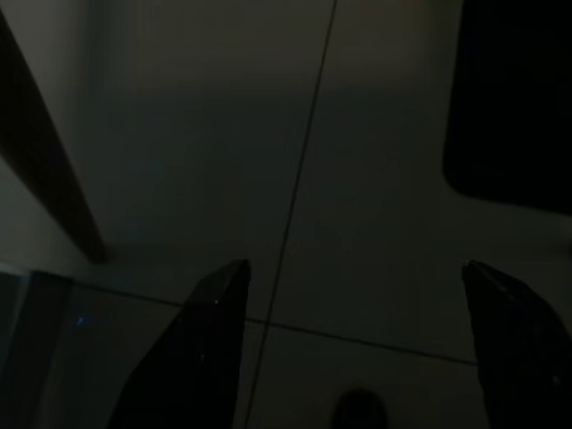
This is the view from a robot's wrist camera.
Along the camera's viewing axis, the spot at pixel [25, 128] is 38.5cm out.
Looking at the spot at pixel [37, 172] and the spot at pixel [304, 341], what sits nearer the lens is the spot at pixel [37, 172].
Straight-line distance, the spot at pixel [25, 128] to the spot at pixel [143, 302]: 33.6cm.
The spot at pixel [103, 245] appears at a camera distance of 66.5cm.
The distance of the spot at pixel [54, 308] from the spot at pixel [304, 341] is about 32.6cm.
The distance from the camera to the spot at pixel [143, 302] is 66.7cm.
